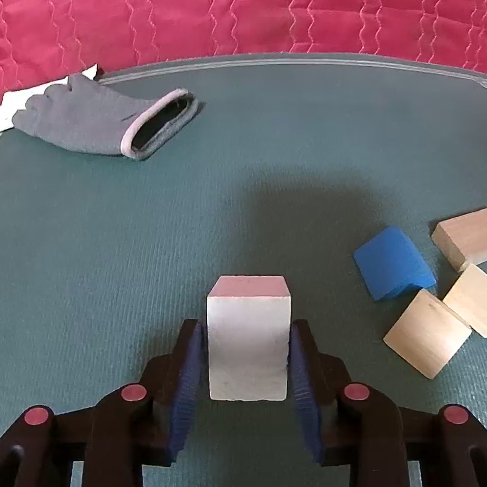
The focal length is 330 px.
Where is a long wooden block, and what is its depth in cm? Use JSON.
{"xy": [479, 235], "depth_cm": 15.3}
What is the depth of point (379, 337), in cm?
13.4
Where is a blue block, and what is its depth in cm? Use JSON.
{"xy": [392, 265], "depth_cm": 14.5}
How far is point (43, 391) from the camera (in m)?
0.116
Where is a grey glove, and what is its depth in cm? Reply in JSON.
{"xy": [78, 115], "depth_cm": 24.6}
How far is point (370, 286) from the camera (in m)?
0.149
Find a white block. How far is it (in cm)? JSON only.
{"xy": [247, 309], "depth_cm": 11.2}
